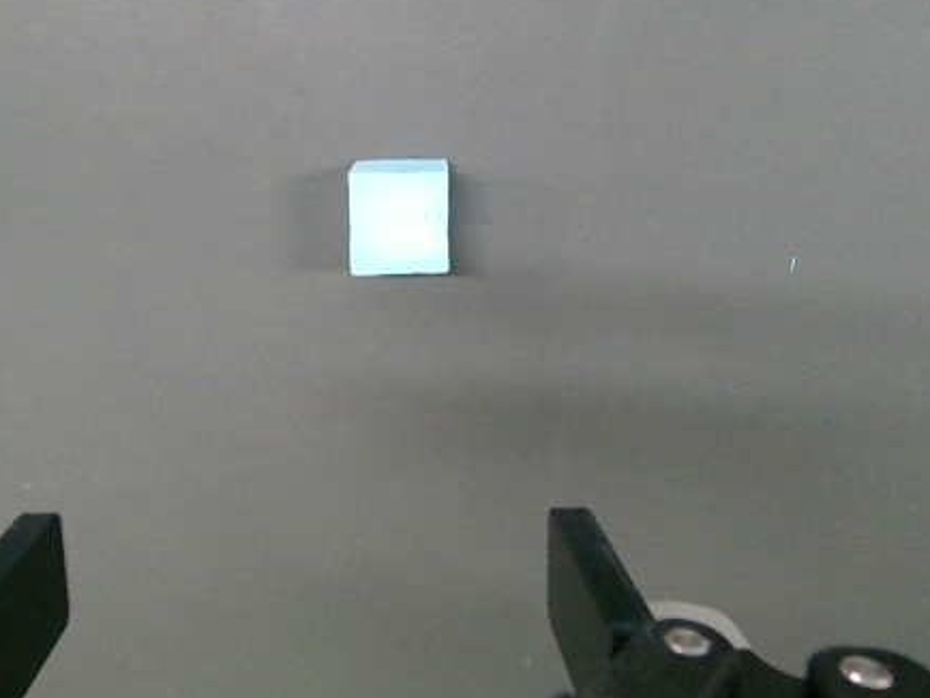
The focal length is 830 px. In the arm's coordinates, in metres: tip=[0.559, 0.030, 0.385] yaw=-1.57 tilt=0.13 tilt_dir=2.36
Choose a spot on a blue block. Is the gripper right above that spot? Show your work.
Blue block: at (401, 198)
Going straight down, the gripper lands at: (395, 254)
Gap right in the image ≈ 0.004 m
Gap up in the image ≈ 0.033 m
Image right, in the arm's axes = (cos(yaw), sin(yaw)) = (cos(-1.57), sin(-1.57)) = (0.001, -1.000)
Image up, in the arm's axes = (-sin(yaw), cos(yaw)) = (1.000, 0.001)
Move = gap right × image right + gap up × image up = 0.004 × (0.001, -1.000) + 0.033 × (1.000, 0.001) = (0.033, -0.004) m
Target = tip + move = (0.559, 0.030) + (0.033, -0.004) = (0.592, 0.026) m
Distance to move = √(0.033² + (-0.004)²) = 0.033 m
Lined up (within 0.02 m)? 0.033 ≥ 0.02, so no
